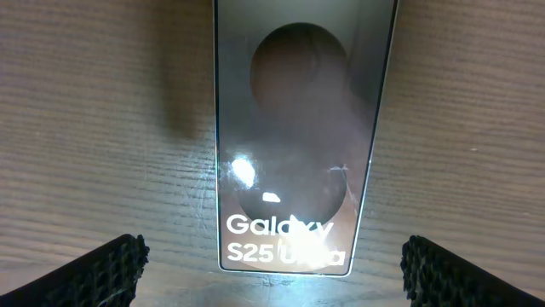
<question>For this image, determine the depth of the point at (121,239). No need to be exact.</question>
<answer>87 millimeters.</answer>
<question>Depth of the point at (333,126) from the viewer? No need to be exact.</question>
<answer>128 millimeters.</answer>
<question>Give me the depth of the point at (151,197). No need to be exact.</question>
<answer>151 millimeters.</answer>
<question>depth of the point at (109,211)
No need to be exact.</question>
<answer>153 millimeters.</answer>
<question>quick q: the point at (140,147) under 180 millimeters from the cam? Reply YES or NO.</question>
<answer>YES.</answer>
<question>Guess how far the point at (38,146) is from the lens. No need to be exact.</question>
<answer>140 millimeters.</answer>
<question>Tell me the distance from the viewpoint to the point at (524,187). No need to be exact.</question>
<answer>154 millimeters.</answer>
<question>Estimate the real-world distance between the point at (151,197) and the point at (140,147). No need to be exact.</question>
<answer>29 millimeters.</answer>
